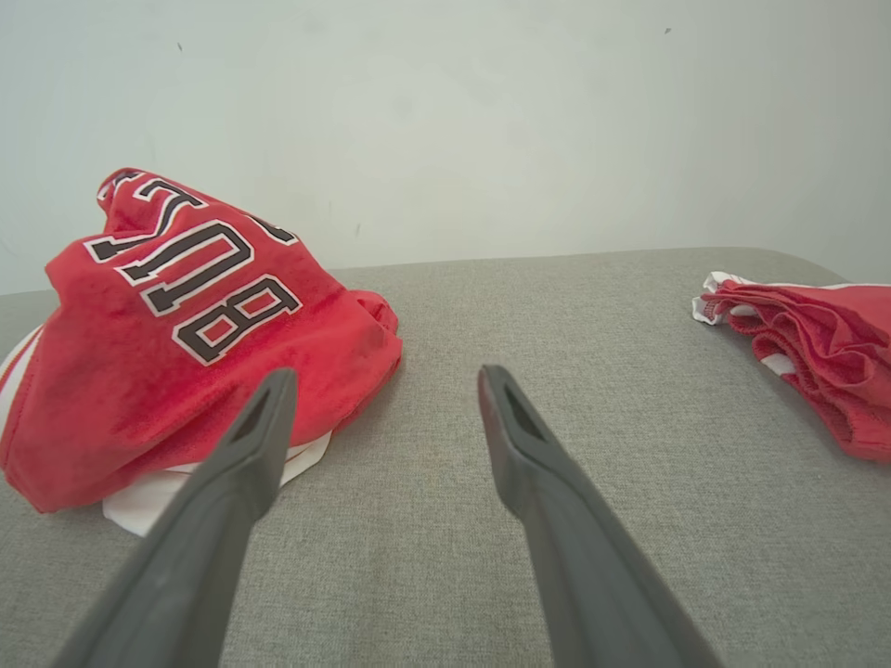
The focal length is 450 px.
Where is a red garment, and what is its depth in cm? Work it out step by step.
Pixel: (202, 302)
Edge pixels: (97, 500), (281, 229)
Span in pixels = √((281 − 97)² + (500 − 229)²) = 328 px
Actual span ≈ 15.9 cm
Depth = focal length × actual span ÷ span in pixels = 450 × 15.9 ÷ 328 = 21.8 cm
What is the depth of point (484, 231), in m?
0.613
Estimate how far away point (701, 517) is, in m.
0.194
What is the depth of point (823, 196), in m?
0.539
